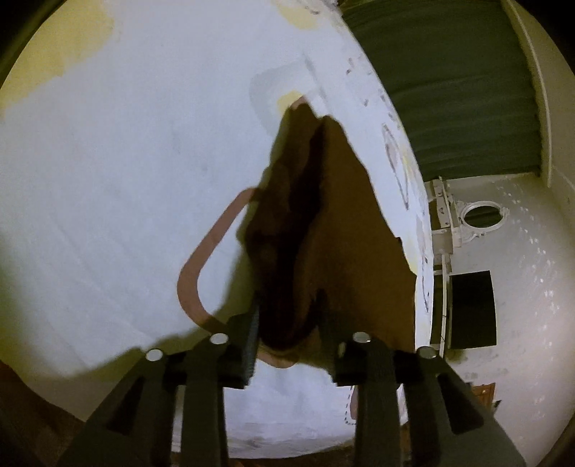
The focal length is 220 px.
Question: How far away does the surface at (448,157) sit from the point where this was shot?
Answer: approx. 235.6 centimetres

Question: At what distance from the camera does the surface at (331,357) appear?
Answer: approx. 7.4 centimetres

Question: Is the surface at (280,220) nearer to the camera than the surface at (286,143), or the other way round?
Answer: the surface at (280,220)

Question: Which is at a greater distance from the camera, the surface at (207,127) or the surface at (225,402)?
Answer: the surface at (207,127)

Question: Can you tell how far the surface at (227,98) is from the camera?
Answer: approx. 13.1 centimetres

